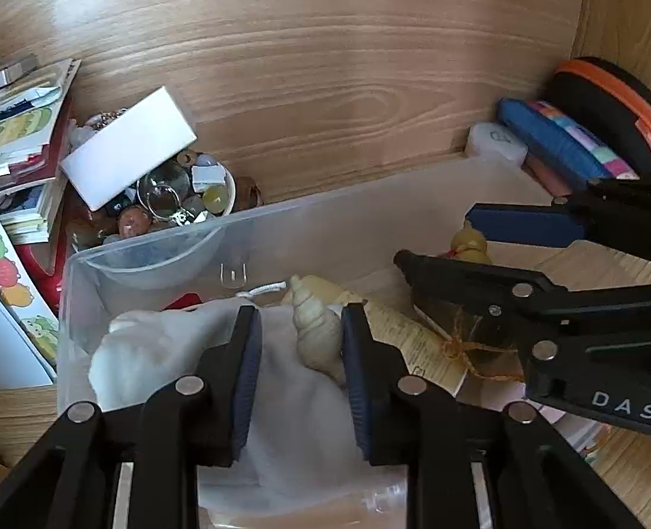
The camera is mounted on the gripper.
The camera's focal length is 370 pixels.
The distance from the white cloth bag located at [162, 352] to the spot at [406, 398] is 67 mm.
The range from the camera to the spot at [452, 156] is 348 mm.
The depth of the cream spiral seashell located at [317, 331] is 126 mm.
The estimated depth of the white cloth bag located at [162, 352] from the camera is 96 mm.
In the comparison between the spot at [136, 242] and the spot at [252, 400], the closer to the camera is the spot at [252, 400].
